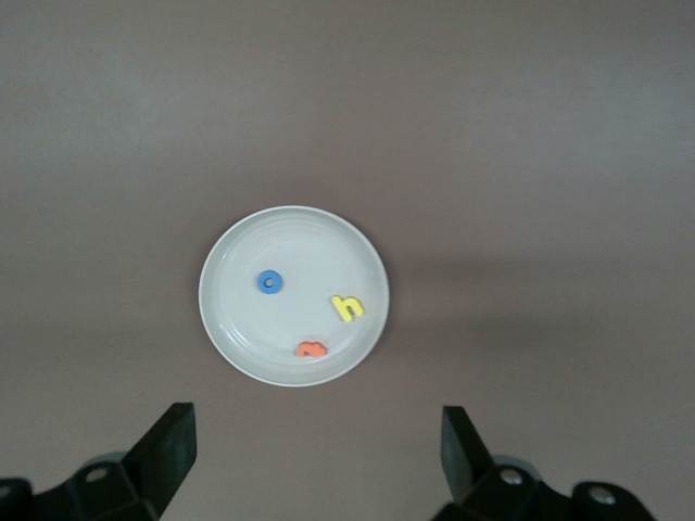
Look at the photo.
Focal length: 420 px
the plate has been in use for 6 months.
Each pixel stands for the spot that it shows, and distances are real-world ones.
Point (147, 434) and point (575, 252): distance? Tell me briefly. Answer: I get 47.5 cm.
How far away from the viewer does the beige plate at pixel (294, 240) sit? Tell me briefly. Answer: Maybe 45.0 cm.
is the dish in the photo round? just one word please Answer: yes
Give the depth of point (500, 47) relative to the camera. Tell me briefly. Answer: The depth is 42.5 cm.
Distance between point (556, 157) and the beige plate at pixel (294, 240) please
Tell me briefly. Answer: About 29.6 cm, straight-line.
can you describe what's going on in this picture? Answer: a round white plate sits on a plain brownish-grey surface, holding three small colourful letter-shaped pieces in blue, yellow and orange. two black gripper fingers poke in from the bottom corners, and the rest of the surface looks empty.
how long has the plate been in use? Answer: 6 months
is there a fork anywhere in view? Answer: no, there's no fork
